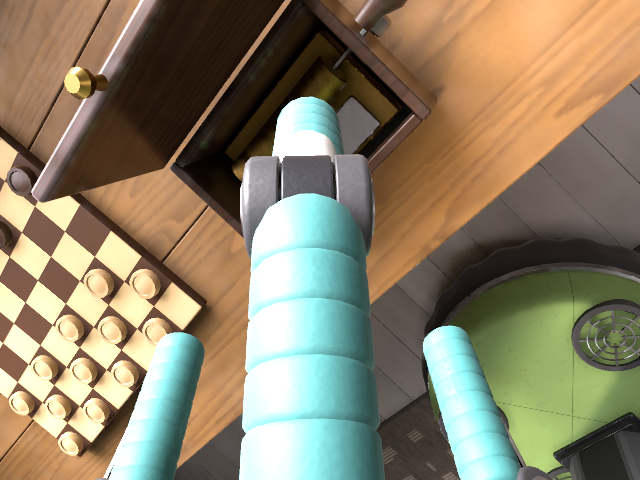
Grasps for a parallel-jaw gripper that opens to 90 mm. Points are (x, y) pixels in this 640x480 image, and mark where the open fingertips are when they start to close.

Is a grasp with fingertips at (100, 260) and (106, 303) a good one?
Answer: Yes

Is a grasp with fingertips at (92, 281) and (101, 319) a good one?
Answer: No

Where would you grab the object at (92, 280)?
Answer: [[85, 260], [117, 302]]

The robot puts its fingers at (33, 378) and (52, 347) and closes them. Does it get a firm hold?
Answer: Yes

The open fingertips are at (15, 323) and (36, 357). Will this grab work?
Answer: No

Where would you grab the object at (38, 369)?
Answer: [[30, 348], [62, 383]]

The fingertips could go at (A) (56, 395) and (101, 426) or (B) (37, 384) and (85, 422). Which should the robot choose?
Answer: B

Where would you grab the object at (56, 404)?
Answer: [[44, 389], [75, 420]]

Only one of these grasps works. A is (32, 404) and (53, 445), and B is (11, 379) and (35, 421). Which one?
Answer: B

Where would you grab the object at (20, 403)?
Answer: [[8, 385], [38, 417]]

